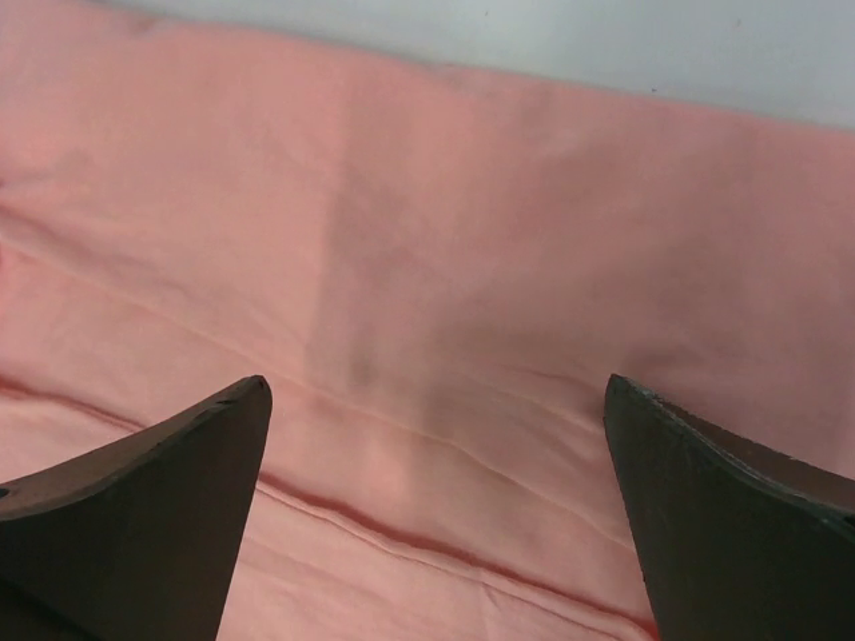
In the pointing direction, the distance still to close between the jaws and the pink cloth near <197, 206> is 8 cm.
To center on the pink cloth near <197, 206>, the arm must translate left.
